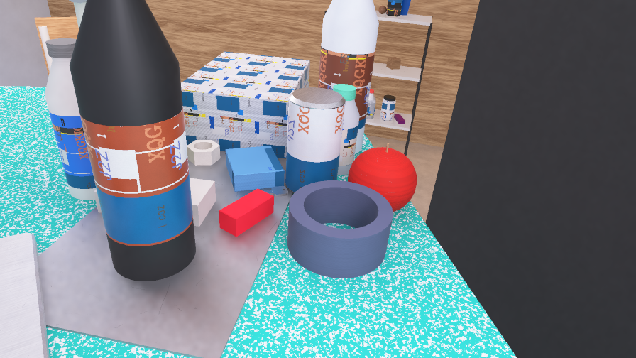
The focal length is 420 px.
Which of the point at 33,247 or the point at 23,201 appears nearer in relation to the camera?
the point at 33,247

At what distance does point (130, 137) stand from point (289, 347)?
0.661 feet

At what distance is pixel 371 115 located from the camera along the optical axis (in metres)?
2.435

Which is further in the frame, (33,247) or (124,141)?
(33,247)

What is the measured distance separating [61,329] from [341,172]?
364 mm

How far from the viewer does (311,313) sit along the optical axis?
1.187 ft

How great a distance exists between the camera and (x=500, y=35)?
816mm

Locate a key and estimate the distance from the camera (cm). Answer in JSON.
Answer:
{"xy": [278, 191], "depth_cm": 52.1}

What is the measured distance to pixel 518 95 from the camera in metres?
0.770

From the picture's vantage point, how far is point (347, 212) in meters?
0.471

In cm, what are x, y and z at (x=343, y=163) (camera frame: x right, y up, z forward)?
(3.4, 2.1, 57.1)

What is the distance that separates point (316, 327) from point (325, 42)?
376 millimetres

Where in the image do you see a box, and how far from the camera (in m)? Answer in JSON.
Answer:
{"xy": [246, 212], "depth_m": 0.442}

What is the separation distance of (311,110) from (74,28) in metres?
1.611

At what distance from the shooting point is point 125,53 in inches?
11.27

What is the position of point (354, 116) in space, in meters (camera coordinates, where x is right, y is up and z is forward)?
(0.047, 0.082, 0.544)

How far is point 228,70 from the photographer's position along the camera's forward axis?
0.667 meters

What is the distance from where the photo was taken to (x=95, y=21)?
0.282m
